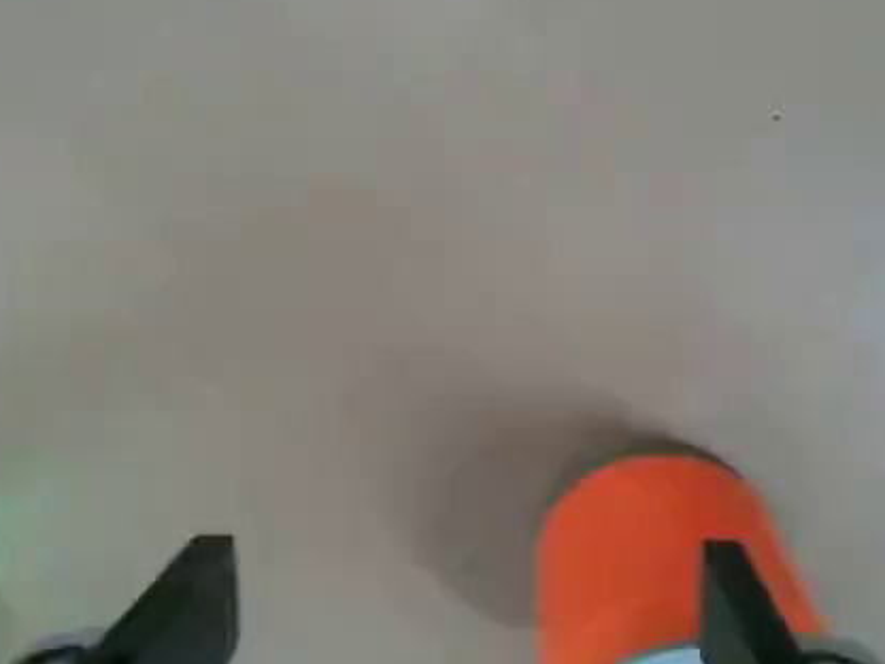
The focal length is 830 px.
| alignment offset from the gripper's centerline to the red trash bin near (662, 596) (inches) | right: 3.2, down: 6.0 |
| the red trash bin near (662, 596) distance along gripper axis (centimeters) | 27.1 |
